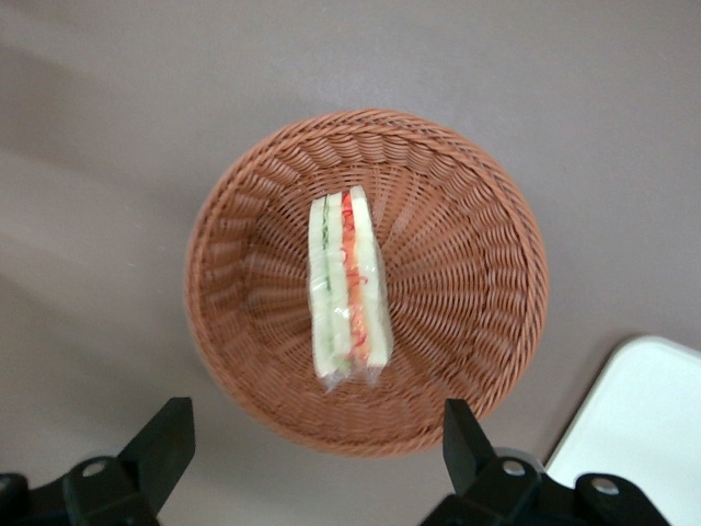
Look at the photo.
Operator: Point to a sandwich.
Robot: [349, 286]
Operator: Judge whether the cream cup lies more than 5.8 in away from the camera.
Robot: I don't see the cream cup anywhere in the frame.
